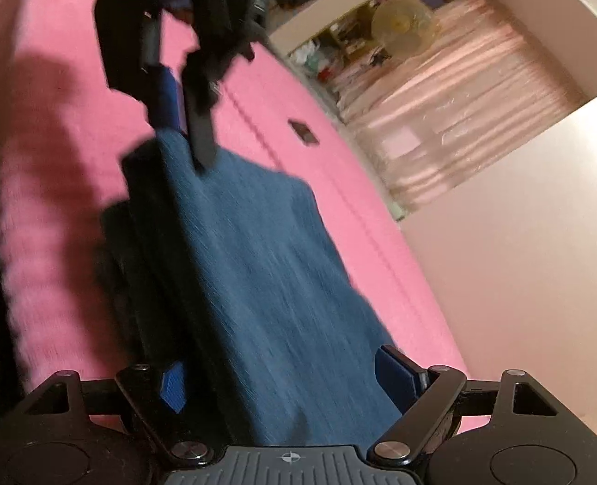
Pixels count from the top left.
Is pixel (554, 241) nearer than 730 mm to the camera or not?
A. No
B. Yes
A
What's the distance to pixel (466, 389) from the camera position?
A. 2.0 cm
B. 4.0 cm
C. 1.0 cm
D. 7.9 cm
D
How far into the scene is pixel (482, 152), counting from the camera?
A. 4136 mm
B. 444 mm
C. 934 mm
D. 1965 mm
D
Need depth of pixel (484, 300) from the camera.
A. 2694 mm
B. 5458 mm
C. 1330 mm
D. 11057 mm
C
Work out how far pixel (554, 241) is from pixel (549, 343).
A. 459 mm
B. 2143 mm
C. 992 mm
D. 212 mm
A
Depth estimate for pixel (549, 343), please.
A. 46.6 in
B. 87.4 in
A
